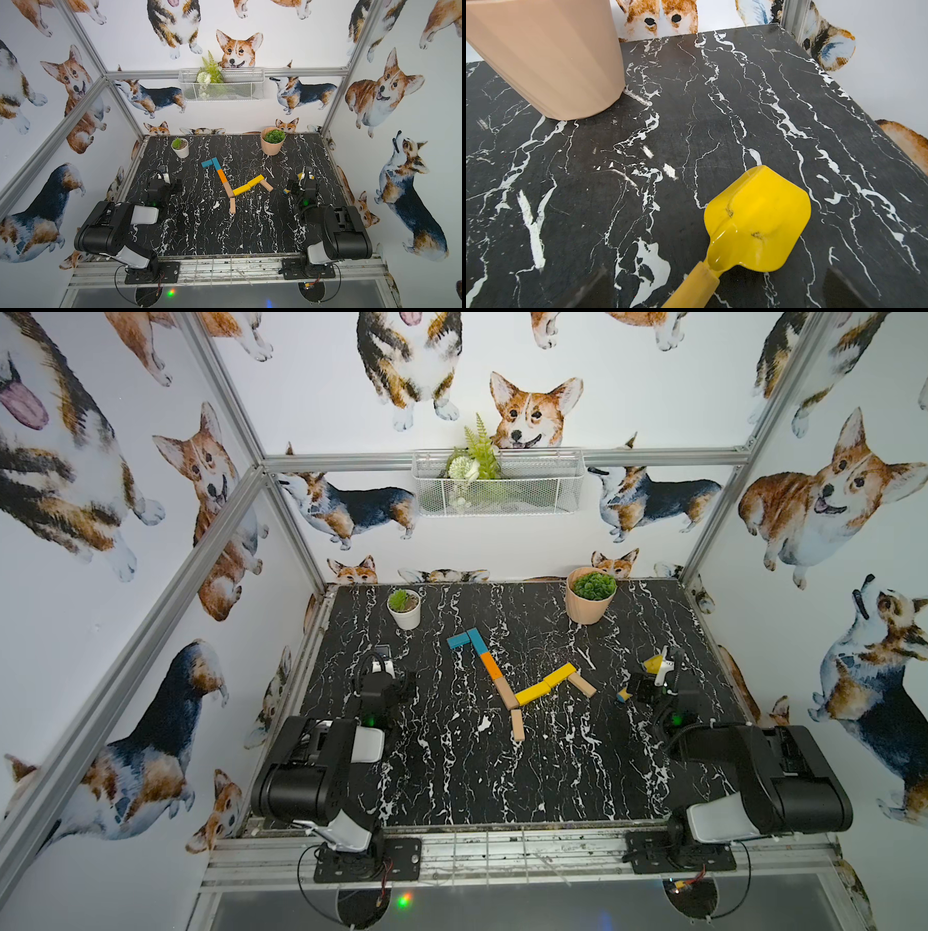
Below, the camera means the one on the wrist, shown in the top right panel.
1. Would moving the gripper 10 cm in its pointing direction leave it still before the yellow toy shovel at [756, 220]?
nope
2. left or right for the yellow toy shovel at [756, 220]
It's right for the yellow toy shovel at [756, 220].
